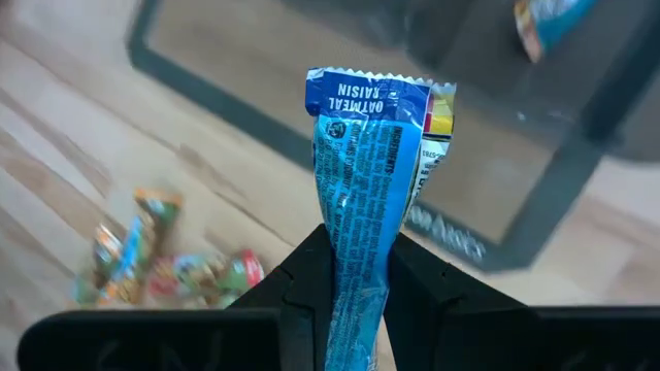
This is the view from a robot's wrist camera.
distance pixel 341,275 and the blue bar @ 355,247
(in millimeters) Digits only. 8
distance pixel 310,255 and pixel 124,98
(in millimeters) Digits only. 354
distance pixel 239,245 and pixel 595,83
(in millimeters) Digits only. 292
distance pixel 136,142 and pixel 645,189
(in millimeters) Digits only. 417
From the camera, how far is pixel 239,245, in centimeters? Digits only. 30
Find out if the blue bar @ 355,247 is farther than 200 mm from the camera no
